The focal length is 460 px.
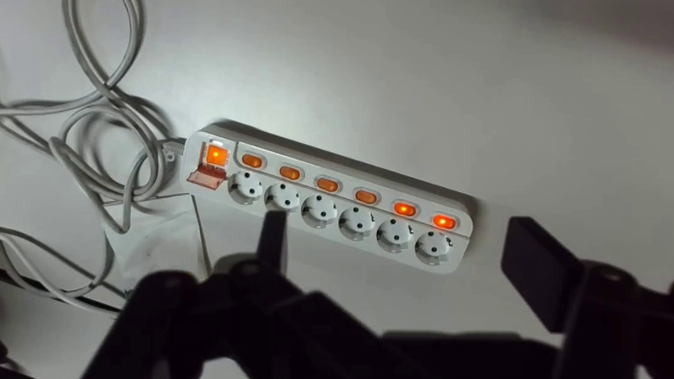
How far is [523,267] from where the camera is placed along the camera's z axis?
15.3cm

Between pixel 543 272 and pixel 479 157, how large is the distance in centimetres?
36.6

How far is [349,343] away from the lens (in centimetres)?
8.5

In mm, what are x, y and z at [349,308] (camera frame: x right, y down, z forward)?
(15, 147, 570)

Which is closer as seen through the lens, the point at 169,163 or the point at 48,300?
the point at 169,163

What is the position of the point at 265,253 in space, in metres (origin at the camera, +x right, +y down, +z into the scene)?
(-0.020, 0.018, 0.130)

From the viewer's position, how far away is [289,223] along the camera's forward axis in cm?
50.2

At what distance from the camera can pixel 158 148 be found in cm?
51.1

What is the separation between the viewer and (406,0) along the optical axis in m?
0.451

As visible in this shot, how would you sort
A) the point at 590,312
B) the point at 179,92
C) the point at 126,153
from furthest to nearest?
the point at 126,153, the point at 179,92, the point at 590,312

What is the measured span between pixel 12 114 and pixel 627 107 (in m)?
0.658

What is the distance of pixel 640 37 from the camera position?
0.441 meters

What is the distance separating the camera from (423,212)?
479 millimetres

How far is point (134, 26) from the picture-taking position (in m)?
0.482

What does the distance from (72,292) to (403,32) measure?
537 mm

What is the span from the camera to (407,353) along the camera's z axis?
0.090m

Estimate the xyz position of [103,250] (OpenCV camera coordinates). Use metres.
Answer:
(-0.301, 0.078, 0.578)

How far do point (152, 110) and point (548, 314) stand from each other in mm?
486

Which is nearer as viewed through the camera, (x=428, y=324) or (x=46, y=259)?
(x=428, y=324)

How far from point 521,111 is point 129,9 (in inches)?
16.58

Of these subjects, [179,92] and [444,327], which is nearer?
[179,92]

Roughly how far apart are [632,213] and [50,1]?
664 millimetres

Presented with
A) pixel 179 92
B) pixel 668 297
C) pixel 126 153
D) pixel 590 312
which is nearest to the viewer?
pixel 590 312
